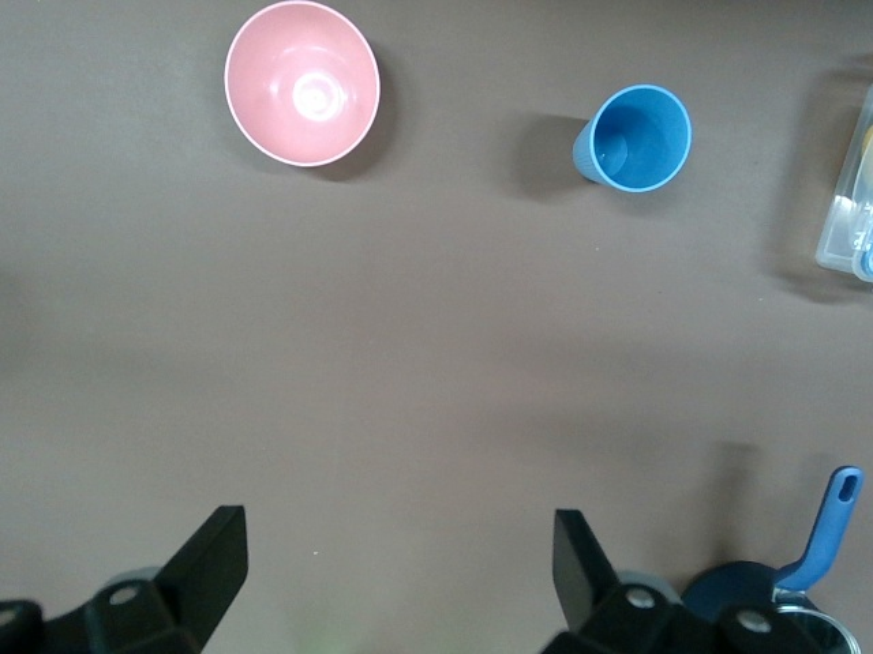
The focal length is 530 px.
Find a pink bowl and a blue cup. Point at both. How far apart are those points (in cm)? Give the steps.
Pink bowl: at (302, 74), depth ≈ 49.5 cm
Blue cup: at (632, 149), depth ≈ 51.8 cm
Gap in the image plane ≈ 32.6 cm
Depth gap = 51.8 - 49.5 = 2.3 cm
Straight-line distance = sqrt(gap in the image plane^2 + depth gap^2) = sqrt(32.6^2 + 2.3^2) = 32.7 cm
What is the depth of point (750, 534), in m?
0.63
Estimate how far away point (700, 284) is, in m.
0.56
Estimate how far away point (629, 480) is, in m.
0.61
